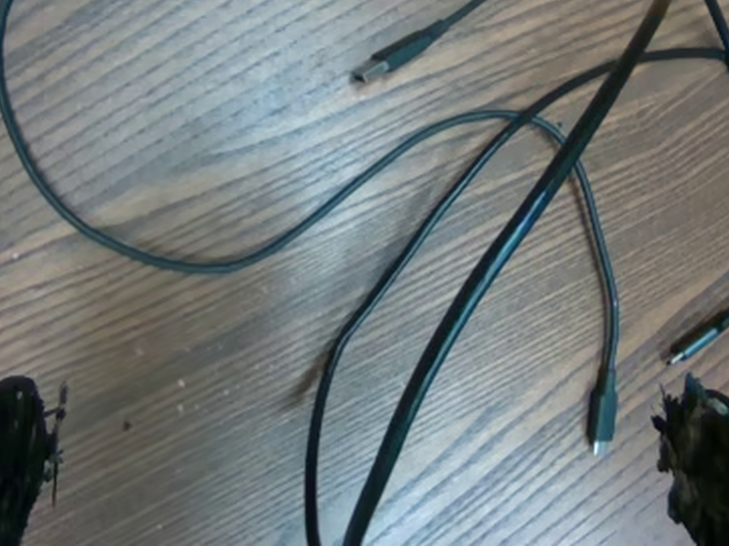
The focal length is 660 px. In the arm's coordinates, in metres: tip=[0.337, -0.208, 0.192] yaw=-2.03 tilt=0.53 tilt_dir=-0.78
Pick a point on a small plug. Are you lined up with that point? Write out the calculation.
Small plug: pixel (603, 404)
Going straight down, the gripper lands at: (283, 282)
Error right in the picture ≈ 0.152 m
Error up in the picture ≈ -0.059 m
Picture right, in the arm's axes = (cos(yaw), sin(yaw)) = (cos(-2.03), sin(-2.03)) = (-0.443, -0.896)
Picture up, in the arm's axes = (-sin(yaw), cos(yaw)) = (0.896, -0.443)
Move = error right × picture right + error up × picture up = 0.152 × (-0.443, -0.896) + (-0.059) × (0.896, -0.443) = (-0.120, -0.110) m
New position = tip + move = (0.337, -0.208) + (-0.120, -0.110) = (0.217, -0.318) m
Distance to move = √((-0.120)² + (-0.110)²) = 0.163 m
Lined up (within 0.02 m)? 0.163 ≥ 0.02, so no
